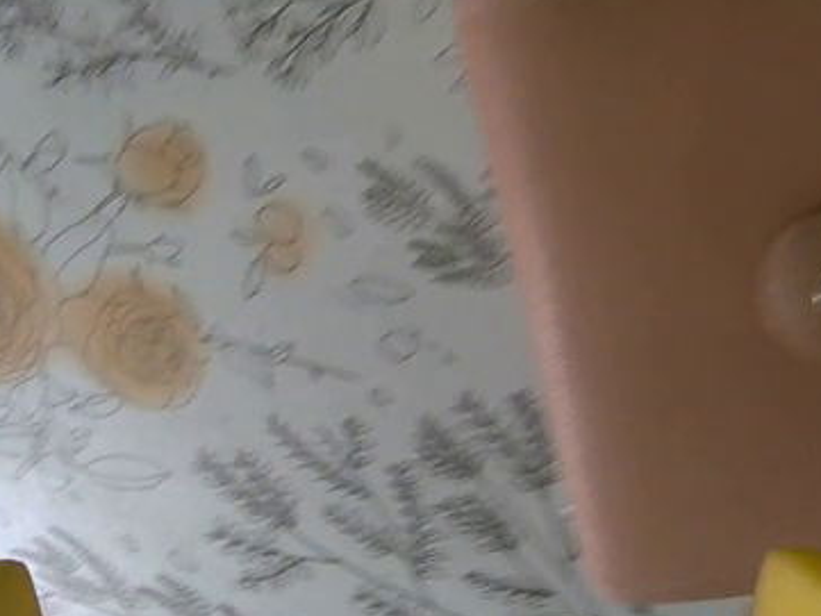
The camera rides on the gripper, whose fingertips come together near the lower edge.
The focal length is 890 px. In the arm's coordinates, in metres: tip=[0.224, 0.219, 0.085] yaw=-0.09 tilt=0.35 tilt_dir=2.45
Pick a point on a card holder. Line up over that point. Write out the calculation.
Card holder: pixel (767, 217)
Spot straight below the gripper: (510, 357)
Error right in the image ≈ 0.039 m
Error up in the image ≈ 0.032 m
Image right, in the arm's axes = (cos(yaw), sin(yaw)) = (cos(-0.09), sin(-0.09)) = (0.996, -0.090)
Image up, in the arm's axes = (-sin(yaw), cos(yaw)) = (0.090, 0.996)
Move = error right × image right + error up × image up = 0.039 × (0.996, -0.090) + 0.032 × (0.090, 0.996) = (0.042, 0.028) m
Target = tip + move = (0.224, 0.219) + (0.042, 0.028) = (0.266, 0.247) m
Distance to move = √(0.042² + 0.028²) = 0.050 m
Lined up to begin with (within 0.02 m)? 0.050 ≥ 0.02, so no
